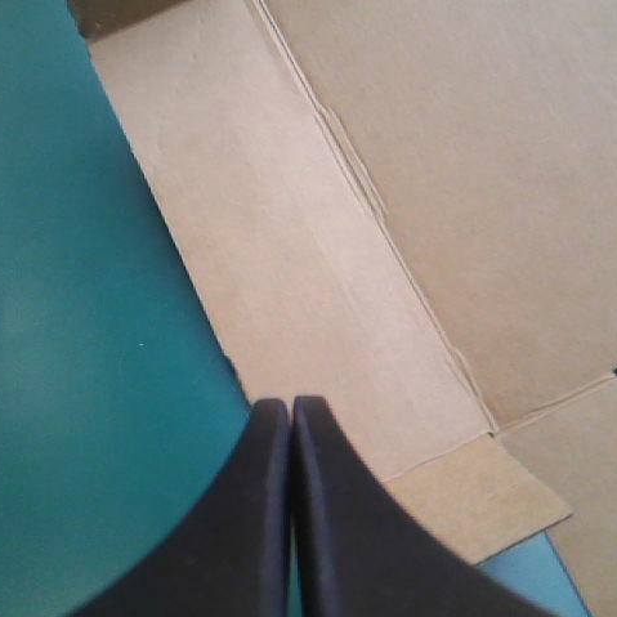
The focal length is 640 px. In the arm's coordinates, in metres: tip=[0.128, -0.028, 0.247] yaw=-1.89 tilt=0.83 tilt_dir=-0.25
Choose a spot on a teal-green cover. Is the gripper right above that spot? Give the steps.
Teal-green cover: pixel (9, 323)
Spot straight below the gripper: (325, 535)
Offset right in the image ≈ -0.173 m
Offset up in the image ≈ 0.118 m
Image right, in the arm's axes = (cos(yaw), sin(yaw)) = (cos(-1.89), sin(-1.89)) = (-0.314, -0.949)
Image up, in the arm's axes = (-sin(yaw), cos(yaw)) = (0.949, -0.314)
Move = offset right × image right + offset up × image up = -0.173 × (-0.314, -0.949) + 0.118 × (0.949, -0.314) = (0.166, 0.127) m
Goal = tip + move = (0.128, -0.028) + (0.166, 0.127) = (0.294, 0.099) m
Distance to move = √(0.166² + 0.127²) = 0.209 m
Lined up (within 0.02 m)? 0.209 ≥ 0.02, so no
